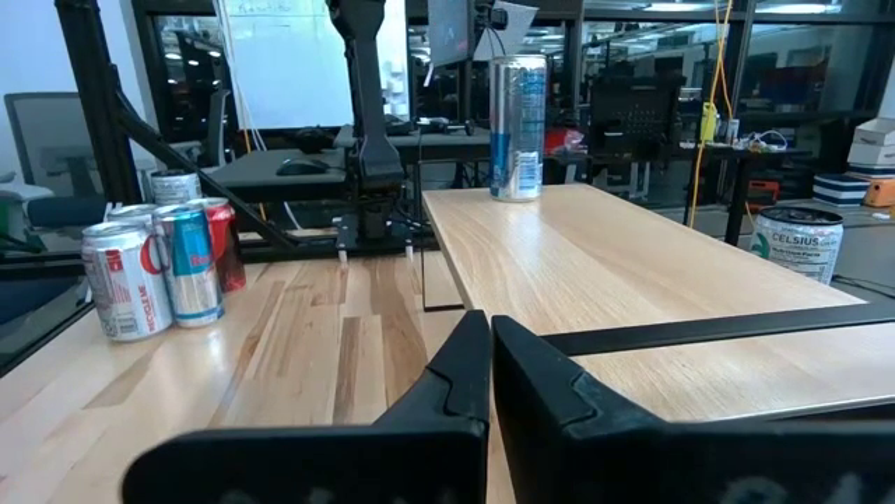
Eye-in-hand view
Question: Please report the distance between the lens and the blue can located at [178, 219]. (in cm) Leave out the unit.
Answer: 49.4

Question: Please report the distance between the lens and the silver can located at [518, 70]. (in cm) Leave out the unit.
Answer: 42.4

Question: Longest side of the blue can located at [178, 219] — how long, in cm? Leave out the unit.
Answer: 13.9

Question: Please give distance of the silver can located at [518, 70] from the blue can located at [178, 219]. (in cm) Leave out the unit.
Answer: 39.3

